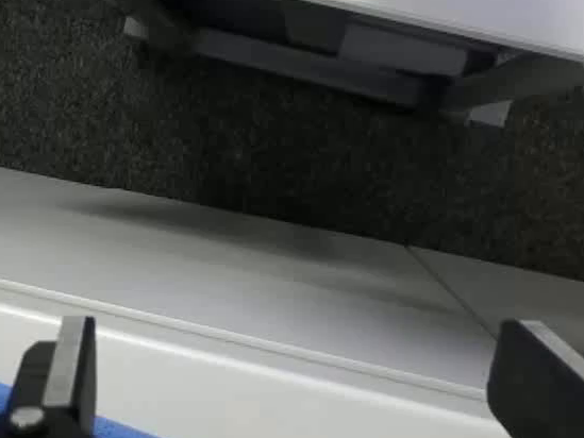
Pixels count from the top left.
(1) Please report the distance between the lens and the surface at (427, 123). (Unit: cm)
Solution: 132 cm
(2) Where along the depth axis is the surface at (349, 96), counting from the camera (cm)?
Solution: 132 cm
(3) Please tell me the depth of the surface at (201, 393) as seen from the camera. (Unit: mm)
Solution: 389 mm
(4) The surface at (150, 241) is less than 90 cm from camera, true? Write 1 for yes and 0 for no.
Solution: 1
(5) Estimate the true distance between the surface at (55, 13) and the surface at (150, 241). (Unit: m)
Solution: 0.79 m
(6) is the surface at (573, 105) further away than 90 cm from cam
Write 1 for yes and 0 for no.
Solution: 1
